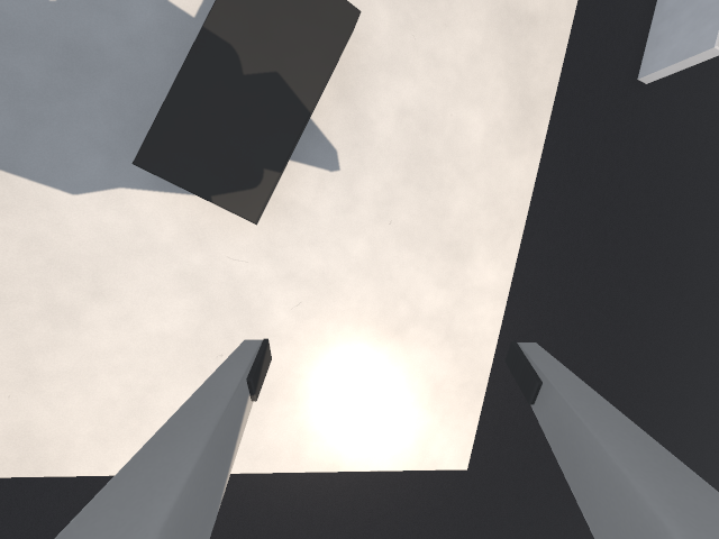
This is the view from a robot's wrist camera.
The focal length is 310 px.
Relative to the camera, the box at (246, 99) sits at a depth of 0.178 m.
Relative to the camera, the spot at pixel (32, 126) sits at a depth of 0.171 m.
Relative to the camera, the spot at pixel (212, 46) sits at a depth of 0.171 m.
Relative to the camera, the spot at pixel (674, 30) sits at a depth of 1.141 m.
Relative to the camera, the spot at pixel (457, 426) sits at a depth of 0.275 m.
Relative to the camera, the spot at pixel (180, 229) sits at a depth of 0.197 m.
